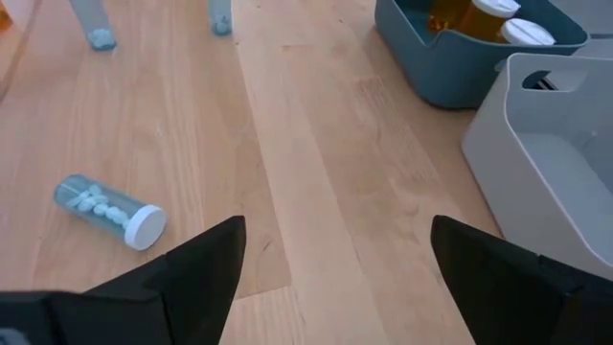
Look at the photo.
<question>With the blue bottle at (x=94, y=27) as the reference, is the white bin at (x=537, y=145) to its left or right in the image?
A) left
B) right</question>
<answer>B</answer>
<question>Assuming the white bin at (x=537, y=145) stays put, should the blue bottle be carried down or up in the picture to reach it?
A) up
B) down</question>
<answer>B</answer>
